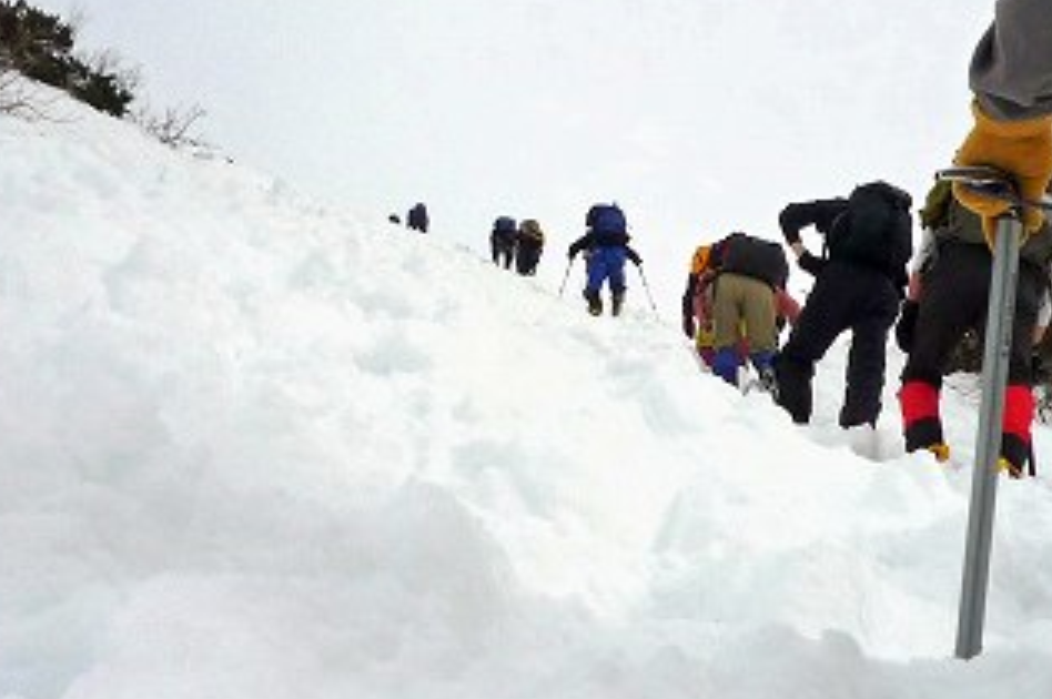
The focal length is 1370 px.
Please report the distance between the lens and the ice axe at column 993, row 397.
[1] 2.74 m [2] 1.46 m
[2] 1.46 m
